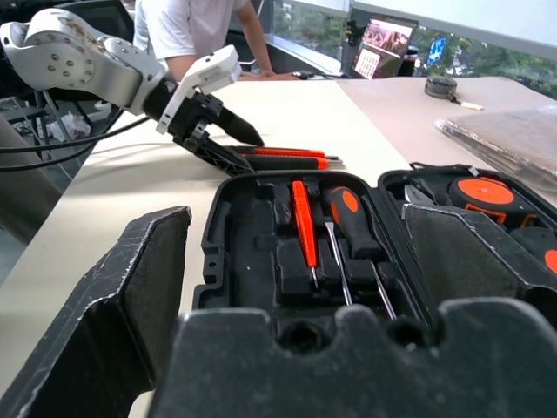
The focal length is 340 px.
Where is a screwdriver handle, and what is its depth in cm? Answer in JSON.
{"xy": [346, 209], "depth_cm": 29.7}
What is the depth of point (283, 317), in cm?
22.4
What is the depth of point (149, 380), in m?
0.067
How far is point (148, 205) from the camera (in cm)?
33.8
